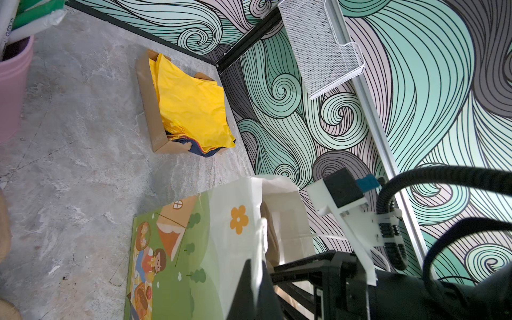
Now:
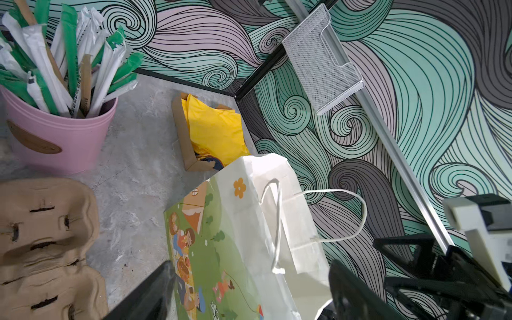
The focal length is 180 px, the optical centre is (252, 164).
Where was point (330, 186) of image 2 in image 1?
[313, 176]
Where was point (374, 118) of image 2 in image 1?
[368, 108]
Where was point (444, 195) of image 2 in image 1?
[422, 193]
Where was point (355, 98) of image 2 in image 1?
[351, 84]
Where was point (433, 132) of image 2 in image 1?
[423, 130]
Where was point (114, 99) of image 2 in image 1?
[27, 38]
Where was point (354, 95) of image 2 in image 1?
[350, 81]
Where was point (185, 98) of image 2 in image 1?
[154, 59]
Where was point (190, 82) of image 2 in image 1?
[162, 39]
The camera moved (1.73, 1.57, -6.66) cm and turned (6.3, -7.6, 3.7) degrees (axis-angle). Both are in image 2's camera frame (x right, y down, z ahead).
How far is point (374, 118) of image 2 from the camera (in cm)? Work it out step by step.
Match in image 1: (368, 108)
Lens distortion: small
Without the rotation = (368, 108) rotated by (-6.3, 7.6, -3.7) degrees = (397, 116)
Shift in x = 397 - 374 = 23 px
Pixels from centre = 397 - 252 = 145 px
Depth = (focal length × move right - pixels from centre × move ahead) / shift = (180 × 1.73 - 145 × (-6.66)) / 23 = (311.4 - (-965.7)) / 23 = 1277.1 / 23 = 55.5 cm
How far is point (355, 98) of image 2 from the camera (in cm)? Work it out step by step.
Match in image 1: (351, 84)
Lens distortion: small
Without the rotation = (351, 84) rotated by (-6.3, 7.6, -3.7) degrees = (374, 94)
Shift in x = 374 - 355 = 19 px
Pixels from centre = 374 - 252 = 122 px
Depth = (focal length × move right - pixels from centre × move ahead) / shift = (180 × 1.73 - 122 × (-6.66)) / 19 = (311.4 - (-812.52)) / 19 = 1123.92 / 19 = 59.2 cm
